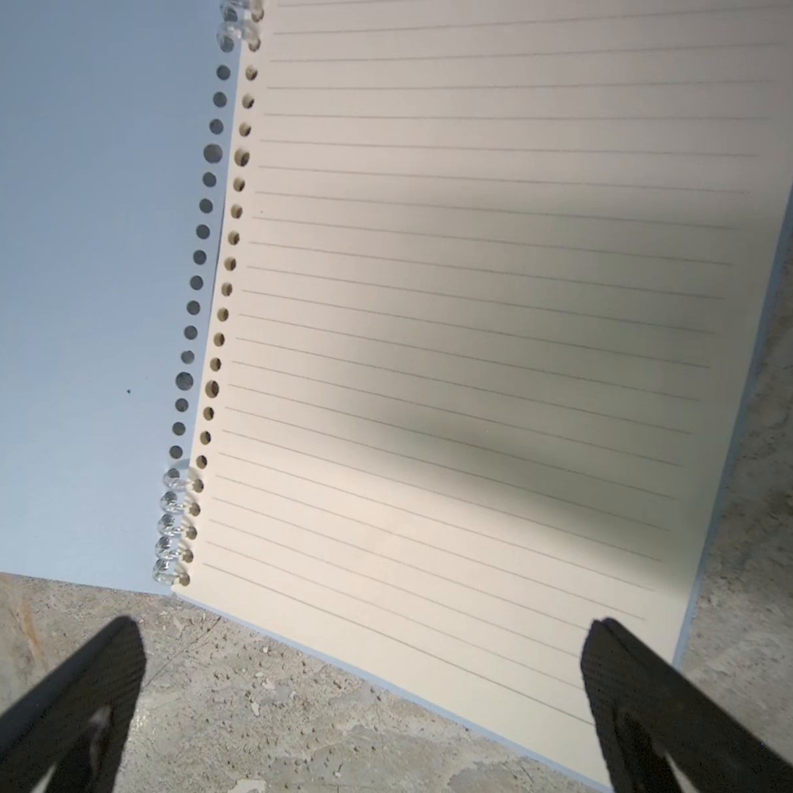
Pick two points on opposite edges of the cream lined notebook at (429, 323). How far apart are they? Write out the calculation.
Actual size ≈ 18.1 cm
Edges: (218, 273), (742, 398)
Apparent size = √((742 − 218)² + (398 − 273)²) = 539 px
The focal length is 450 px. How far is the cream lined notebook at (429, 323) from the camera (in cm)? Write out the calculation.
Depth = focal length × actual size / apparent size = 450 × 18.1 / 539 = 15.1 cm
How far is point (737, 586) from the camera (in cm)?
12.8
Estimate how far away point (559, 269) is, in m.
0.140
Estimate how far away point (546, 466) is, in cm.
14.4
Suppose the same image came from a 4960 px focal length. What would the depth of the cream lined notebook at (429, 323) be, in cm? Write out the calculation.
Depth = focal length × actual size / apparent size = 4960 × 18.1 / 539 = 166.6 cm
